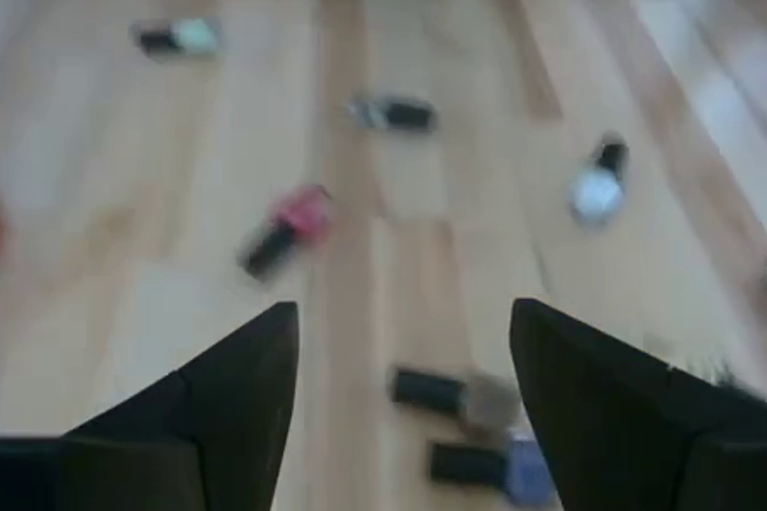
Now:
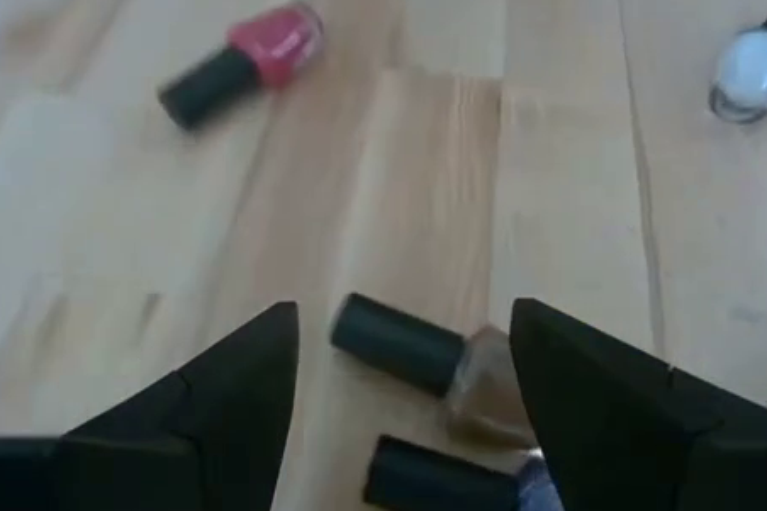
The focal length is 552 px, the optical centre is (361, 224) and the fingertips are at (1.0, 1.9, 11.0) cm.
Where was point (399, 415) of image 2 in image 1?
[436, 429]
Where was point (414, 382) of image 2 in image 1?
[442, 408]
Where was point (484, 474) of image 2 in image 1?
[490, 450]
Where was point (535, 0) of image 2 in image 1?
[459, 157]
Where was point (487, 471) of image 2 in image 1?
[490, 450]
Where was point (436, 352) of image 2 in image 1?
[451, 389]
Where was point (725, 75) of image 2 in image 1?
[578, 200]
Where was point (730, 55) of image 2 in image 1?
[578, 186]
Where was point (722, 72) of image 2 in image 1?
[576, 197]
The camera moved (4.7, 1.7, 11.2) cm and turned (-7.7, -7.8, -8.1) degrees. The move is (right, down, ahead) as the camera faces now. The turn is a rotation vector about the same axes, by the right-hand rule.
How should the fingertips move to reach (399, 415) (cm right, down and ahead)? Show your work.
Same point in image 1: (436, 429)
Lens distortion: small
Without the rotation = (436, 429) rotated by (7.7, 7.8, 8.1) degrees = (485, 366)
Parallax in x = 485 - 399 = 86 px
Pixels from centre = 485 - 361 = 124 px
Depth = (focal length * move right - pixels from centre * move ahead) / parallax = (552 * 4.7 - 124 * 11.2) / 86 = (2594.4 - 1388.8) / 86 = 1205.6 / 86 = 14.0 cm
Right of the camera = (x - centre x) * depth / focal length = (399 - 361) * 14.0 / 552 = 1.0 cm
Down from the camera = (y - centre y) * depth / focal length = (415 - 224) * 14.0 / 552 = 4.8 cm
From the fingertips = (right, down, depth) - fingertips = (1.0, 4.8, 14.0) - (1.0, 1.9, 11.0) = (0.0, 2.9, 3.0) cm
Between the fingers? no
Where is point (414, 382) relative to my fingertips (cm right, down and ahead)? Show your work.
Same point in image 1: (442, 408)
Lens distortion: small
Without the rotation = (442, 408) rotated by (7.7, 7.8, 8.1) degrees = (495, 347)
Parallax in x = 495 - 414 = 81 px
Pixels from centre = 495 - 361 = 134 px
Depth = (focal length * move right - pixels from centre * move ahead) / parallax = (552 * 4.7 - 134 * 11.2) / 81 = (2594.4 - 1500.8) / 81 = 1093.6 / 81 = 13.5 cm
Right of the camera = (x - centre x) * depth / focal length = (414 - 361) * 13.5 / 552 = 1.3 cm
Down from the camera = (y - centre y) * depth / focal length = (382 - 224) * 13.5 / 552 = 3.9 cm
From the fingertips = (right, down, depth) - fingertips = (1.3, 3.9, 13.5) - (1.0, 1.9, 11.0) = (0.3, 2.0, 2.5) cm
Between the fingers? no
